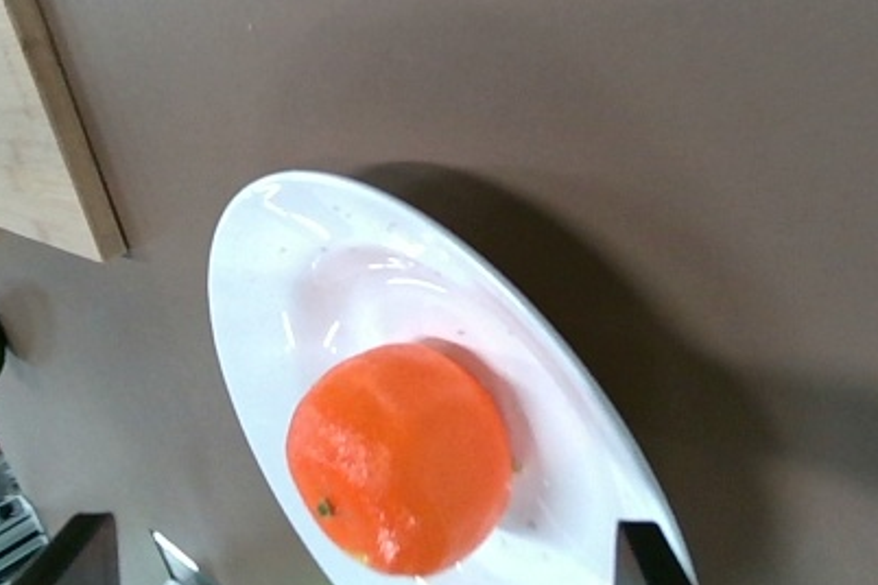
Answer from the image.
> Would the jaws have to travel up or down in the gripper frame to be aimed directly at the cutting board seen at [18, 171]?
In the gripper's frame, pointing straight at the cutting board seen at [18, 171] requires the gripper to move up.
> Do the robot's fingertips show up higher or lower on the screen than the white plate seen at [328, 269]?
The robot's fingertips are lower in the frame.
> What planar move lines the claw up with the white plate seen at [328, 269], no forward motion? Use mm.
Slide 23 millimetres to the left and 31 millimetres up.
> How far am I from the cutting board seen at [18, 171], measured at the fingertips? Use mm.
The gap is 443 millimetres.
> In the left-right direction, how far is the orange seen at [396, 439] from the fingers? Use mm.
2 millimetres to the right, approximately.
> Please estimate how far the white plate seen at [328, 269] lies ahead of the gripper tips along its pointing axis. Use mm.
About 135 millimetres.
